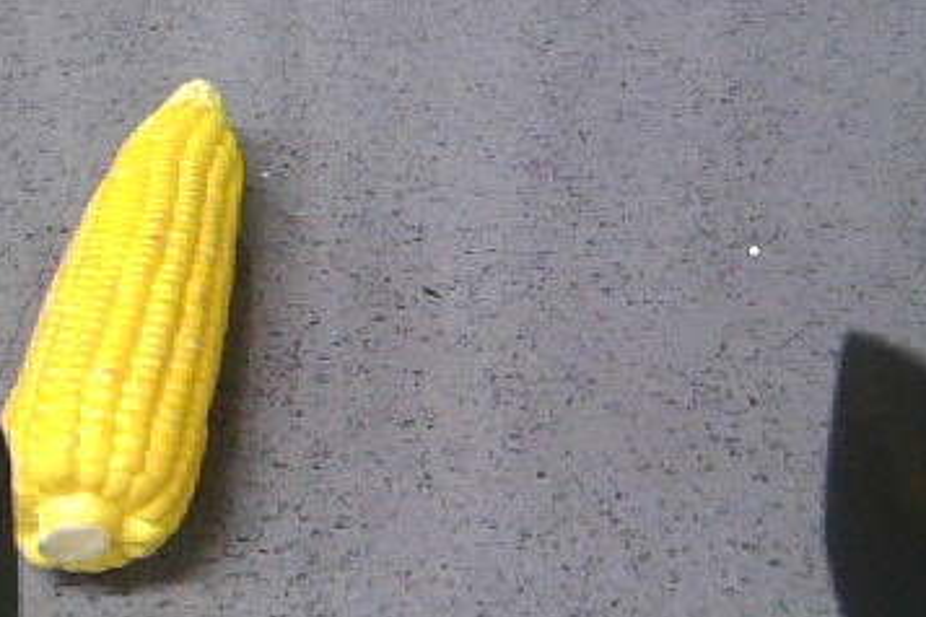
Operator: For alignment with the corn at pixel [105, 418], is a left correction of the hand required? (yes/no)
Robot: yes
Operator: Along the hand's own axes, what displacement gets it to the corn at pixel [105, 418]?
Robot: 2.9 inches to the left, 3.7 inches down, 6.1 inches forward
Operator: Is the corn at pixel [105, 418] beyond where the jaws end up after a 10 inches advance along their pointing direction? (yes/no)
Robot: no
